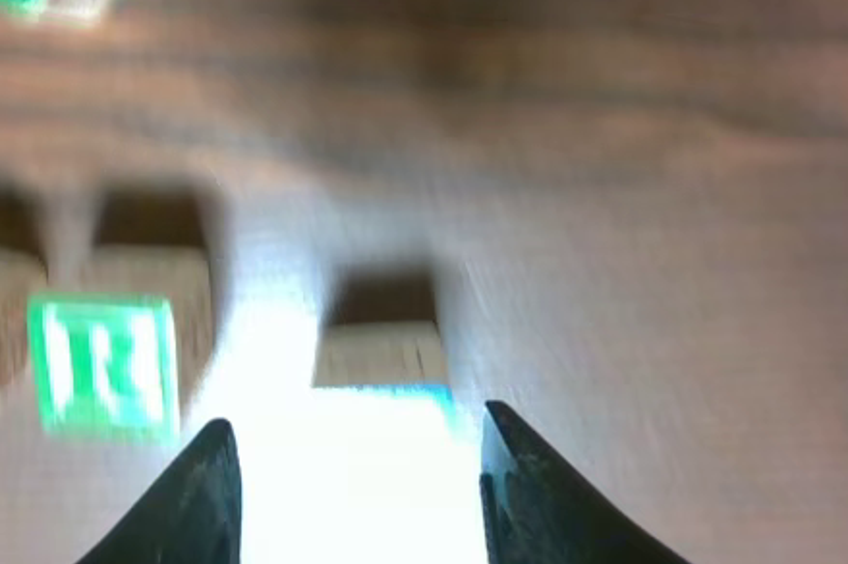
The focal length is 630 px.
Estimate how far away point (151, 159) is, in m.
0.145
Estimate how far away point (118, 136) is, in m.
0.144
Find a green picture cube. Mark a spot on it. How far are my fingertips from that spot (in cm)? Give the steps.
Where the fingertips would meet: pixel (340, 465), depth ≈ 9.5 cm
Green picture cube: pixel (101, 335), depth ≈ 12.4 cm
Ahead = object depth - fingertip depth = 12.4 - 9.5 = 2.9 cm
Right of the fingertips ≈ -4.7 cm
Down from the fingertips ≈ -1.5 cm
Distance = √(ahead² + right² + down²) = √(2.9² + (-4.7)² + (-1.5)²) = 5.7 cm
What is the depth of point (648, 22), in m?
0.131
